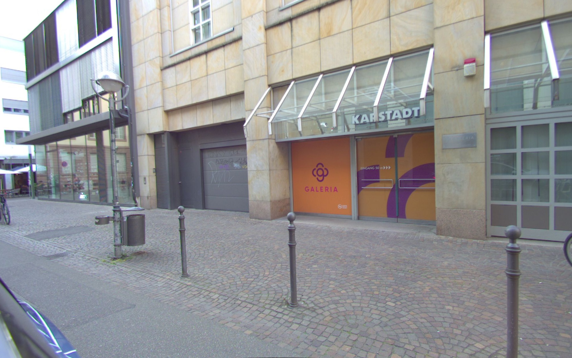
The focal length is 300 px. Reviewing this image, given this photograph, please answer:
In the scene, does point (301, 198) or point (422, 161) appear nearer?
point (422, 161)

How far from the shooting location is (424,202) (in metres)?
7.21

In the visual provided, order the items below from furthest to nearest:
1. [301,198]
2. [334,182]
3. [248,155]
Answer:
[248,155], [301,198], [334,182]

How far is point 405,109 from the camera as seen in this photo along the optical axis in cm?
665

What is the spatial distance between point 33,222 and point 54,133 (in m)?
7.79

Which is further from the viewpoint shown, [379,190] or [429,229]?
[379,190]

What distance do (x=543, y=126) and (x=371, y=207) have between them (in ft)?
12.8

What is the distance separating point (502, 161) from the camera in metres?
5.89

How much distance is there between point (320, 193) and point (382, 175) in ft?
6.31

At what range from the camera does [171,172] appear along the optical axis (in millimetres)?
12042

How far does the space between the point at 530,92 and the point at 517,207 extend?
2.28 metres

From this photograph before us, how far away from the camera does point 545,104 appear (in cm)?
534

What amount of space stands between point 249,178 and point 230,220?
1693 mm

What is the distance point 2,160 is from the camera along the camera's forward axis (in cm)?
2760

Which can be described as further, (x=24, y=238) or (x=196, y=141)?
(x=196, y=141)

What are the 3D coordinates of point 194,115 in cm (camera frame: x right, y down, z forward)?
(-316, -221, 1084)

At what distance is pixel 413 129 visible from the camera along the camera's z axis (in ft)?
23.9

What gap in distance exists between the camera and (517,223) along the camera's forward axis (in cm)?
568

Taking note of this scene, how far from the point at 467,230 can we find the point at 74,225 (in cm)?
1105

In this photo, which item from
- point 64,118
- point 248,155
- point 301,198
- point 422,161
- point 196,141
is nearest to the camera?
point 422,161

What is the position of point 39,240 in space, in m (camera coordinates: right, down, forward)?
(-6.39, 1.59, 7.83)

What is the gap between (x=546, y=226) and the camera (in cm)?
541

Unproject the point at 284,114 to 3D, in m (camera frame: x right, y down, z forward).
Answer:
(0.09, -1.78, 8.54)
